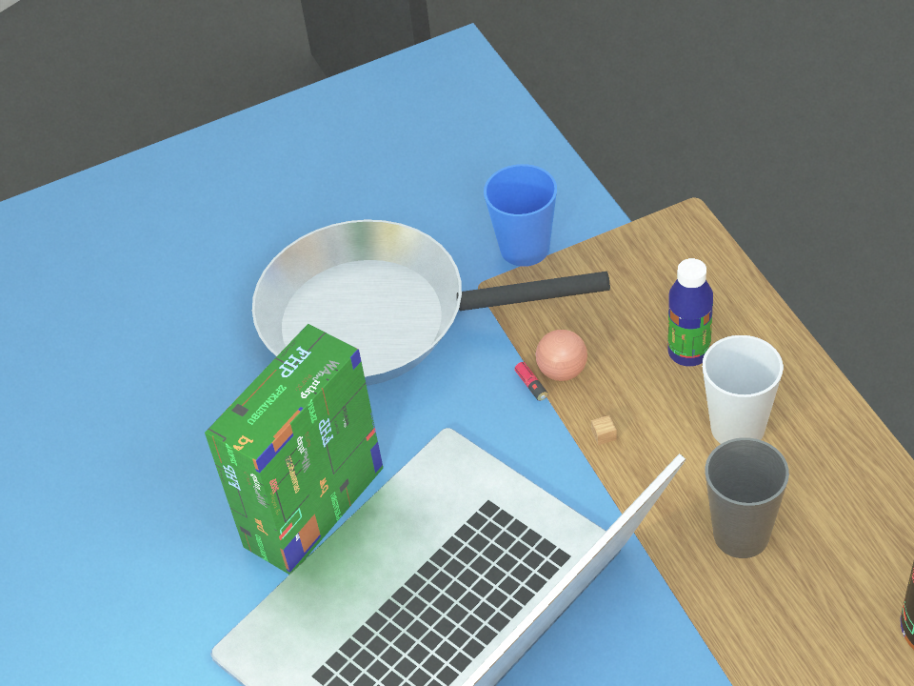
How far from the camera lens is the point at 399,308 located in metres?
1.900

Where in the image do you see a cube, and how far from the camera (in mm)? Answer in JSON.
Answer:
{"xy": [604, 430], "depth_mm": 1740}

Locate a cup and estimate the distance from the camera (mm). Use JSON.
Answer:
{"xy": [518, 198], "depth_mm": 1930}

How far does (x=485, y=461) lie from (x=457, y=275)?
24.2cm

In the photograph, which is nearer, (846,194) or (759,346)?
(759,346)

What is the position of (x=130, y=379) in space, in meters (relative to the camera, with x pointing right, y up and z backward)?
(-0.372, -0.042, -1.871)

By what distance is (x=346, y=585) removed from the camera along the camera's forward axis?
1.656 metres

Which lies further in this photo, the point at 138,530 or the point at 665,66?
the point at 665,66

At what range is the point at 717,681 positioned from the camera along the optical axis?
1565mm

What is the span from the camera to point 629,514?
143.7 cm

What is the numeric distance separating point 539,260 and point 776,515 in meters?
0.469

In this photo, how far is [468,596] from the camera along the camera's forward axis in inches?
64.33

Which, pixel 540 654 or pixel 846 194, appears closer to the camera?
pixel 540 654

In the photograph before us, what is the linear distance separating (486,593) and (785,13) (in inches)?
87.88

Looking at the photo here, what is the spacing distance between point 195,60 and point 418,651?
2269 millimetres

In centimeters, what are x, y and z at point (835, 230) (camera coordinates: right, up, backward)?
(72.0, 21.5, -311.8)

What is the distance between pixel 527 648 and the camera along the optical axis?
1.588 meters

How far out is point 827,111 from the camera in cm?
332.7

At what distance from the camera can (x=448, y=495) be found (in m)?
1.715
